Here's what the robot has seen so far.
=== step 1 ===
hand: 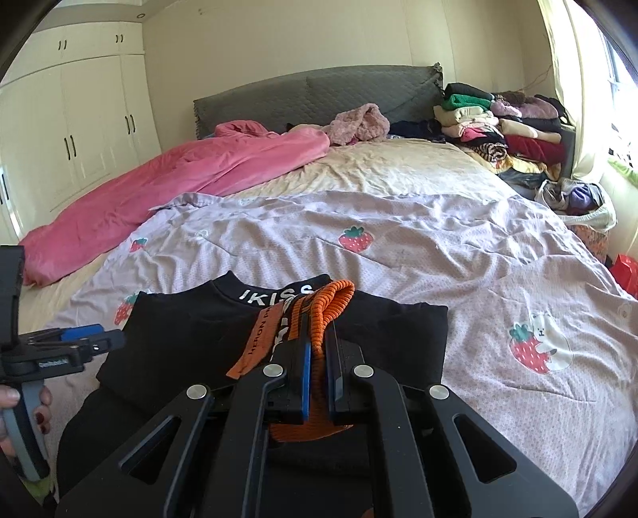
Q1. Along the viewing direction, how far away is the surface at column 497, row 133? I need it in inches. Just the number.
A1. 40.4

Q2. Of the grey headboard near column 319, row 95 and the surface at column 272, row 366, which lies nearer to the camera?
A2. surface at column 272, row 366

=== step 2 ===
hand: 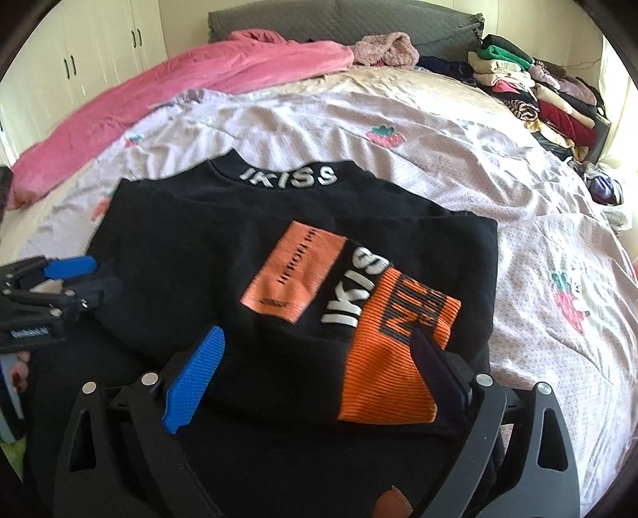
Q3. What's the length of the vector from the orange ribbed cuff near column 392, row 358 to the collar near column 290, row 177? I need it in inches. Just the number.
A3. 6.9

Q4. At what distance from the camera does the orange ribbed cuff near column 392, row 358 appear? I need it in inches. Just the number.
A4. 4.4

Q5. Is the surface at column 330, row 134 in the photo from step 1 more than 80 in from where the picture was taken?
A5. No.

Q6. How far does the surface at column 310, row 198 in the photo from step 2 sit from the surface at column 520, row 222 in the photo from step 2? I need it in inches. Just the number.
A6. 8.6

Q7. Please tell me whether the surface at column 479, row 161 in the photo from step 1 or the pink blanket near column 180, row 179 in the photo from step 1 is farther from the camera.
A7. surface at column 479, row 161 in the photo from step 1

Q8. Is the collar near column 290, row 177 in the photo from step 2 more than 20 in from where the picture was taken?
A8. No.

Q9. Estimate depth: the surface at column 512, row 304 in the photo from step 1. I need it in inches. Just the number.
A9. 8.7

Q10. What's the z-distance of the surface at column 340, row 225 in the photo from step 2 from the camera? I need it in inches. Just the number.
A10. 7.0

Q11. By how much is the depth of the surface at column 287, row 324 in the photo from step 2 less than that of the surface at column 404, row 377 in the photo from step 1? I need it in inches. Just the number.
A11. 1.9

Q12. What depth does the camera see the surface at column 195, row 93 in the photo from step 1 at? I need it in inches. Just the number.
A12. 71.6

